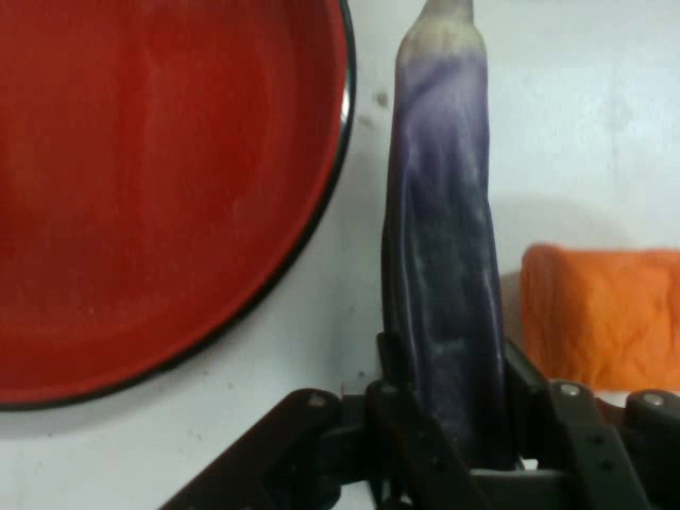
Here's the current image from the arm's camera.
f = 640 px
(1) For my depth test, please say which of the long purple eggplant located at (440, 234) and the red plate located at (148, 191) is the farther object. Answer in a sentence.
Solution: The red plate is further away.
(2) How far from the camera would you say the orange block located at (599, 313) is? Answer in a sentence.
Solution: It's about 0.194m away.
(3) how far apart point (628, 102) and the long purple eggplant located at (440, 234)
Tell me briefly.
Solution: About 0.149m apart.
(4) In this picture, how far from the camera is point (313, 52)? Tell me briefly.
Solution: 0.255m from the camera.
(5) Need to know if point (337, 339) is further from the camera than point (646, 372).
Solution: yes
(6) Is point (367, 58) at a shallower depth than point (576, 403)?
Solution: no
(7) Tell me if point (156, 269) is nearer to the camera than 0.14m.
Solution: no
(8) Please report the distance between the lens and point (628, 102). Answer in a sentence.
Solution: It's 0.267m away.
